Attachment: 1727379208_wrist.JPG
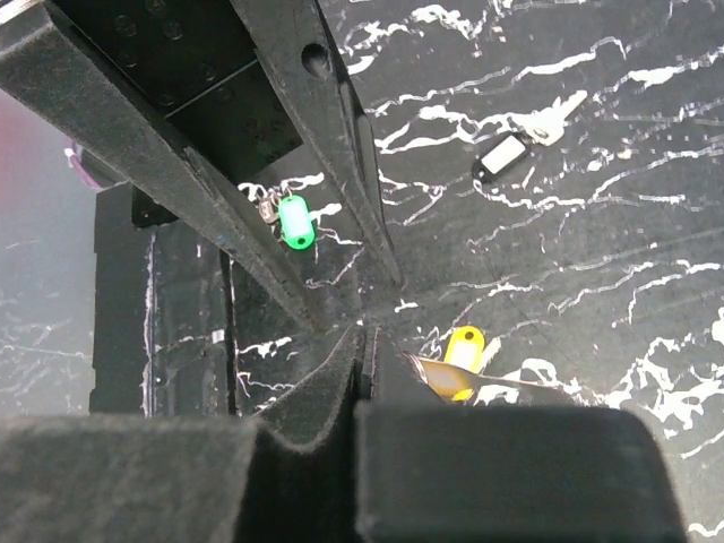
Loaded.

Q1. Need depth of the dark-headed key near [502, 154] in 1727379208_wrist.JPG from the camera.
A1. 35.3 cm

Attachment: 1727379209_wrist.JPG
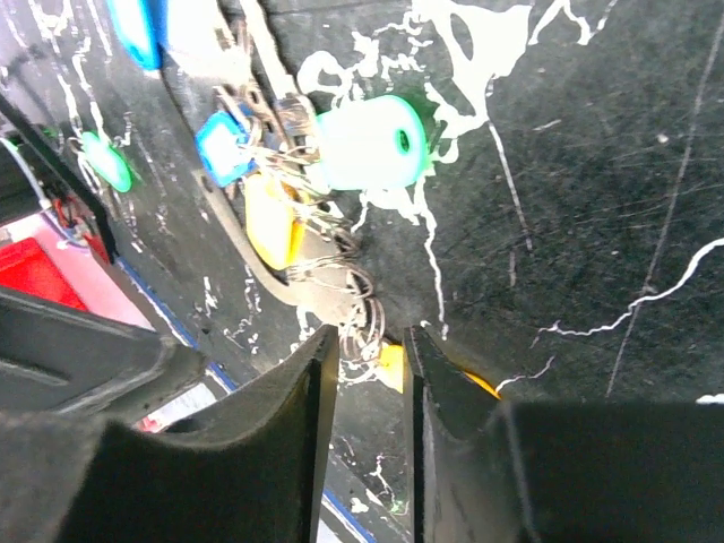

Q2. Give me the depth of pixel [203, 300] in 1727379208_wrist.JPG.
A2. 39.6 cm

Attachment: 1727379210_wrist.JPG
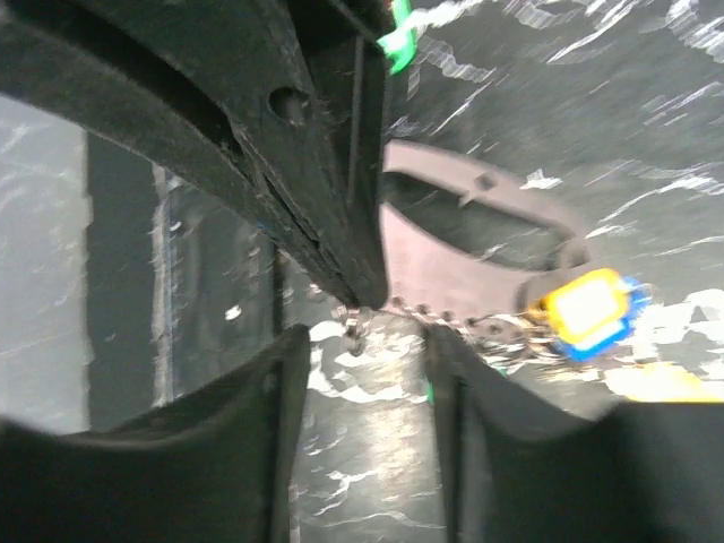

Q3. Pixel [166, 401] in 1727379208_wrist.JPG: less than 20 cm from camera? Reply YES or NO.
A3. NO

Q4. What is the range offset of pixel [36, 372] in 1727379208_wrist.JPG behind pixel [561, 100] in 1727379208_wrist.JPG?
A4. 6.5 cm

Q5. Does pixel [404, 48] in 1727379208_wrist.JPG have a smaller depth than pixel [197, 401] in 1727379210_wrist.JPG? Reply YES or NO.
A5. NO

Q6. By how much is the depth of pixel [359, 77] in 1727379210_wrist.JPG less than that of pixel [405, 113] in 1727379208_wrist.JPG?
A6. 26.3 cm

